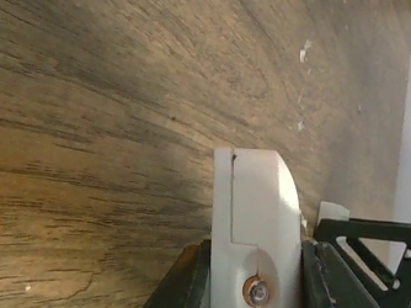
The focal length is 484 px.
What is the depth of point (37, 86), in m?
0.116
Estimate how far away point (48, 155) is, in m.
0.121
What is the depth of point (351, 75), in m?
0.416
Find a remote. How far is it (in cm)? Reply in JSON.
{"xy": [253, 212], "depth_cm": 8.3}
